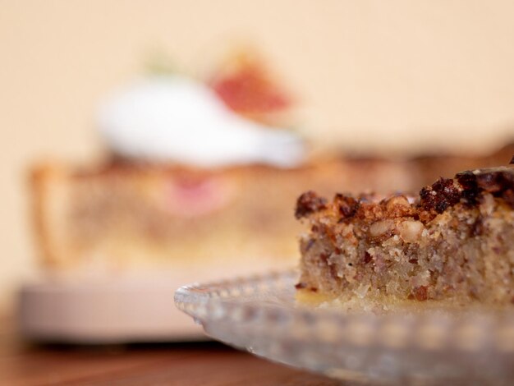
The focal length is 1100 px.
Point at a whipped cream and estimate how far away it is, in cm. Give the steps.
Pixel: (190, 126)
Edges: (100, 108), (304, 153)
Size in the image = √((304 - 100)² + (153 - 108)²) = 209 px
Real size ≈ 8.5 cm
Distance from the camera = focal length · real size / size in the image = 1100 · 8.5 / 209 = 44.7 cm
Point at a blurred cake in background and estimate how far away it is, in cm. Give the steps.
Pixel: (193, 182)
Edges: (35, 215), (406, 163)
Size in the image = √((406 - 35)² + (215 - 163)²) = 375 px
Real size ≈ 15.1 cm
Distance from the camera = focal length · real size / size in the image = 1100 · 15.1 / 375 = 44.3 cm
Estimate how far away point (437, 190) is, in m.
0.25
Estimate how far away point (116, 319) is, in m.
0.39
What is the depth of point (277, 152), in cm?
46.6
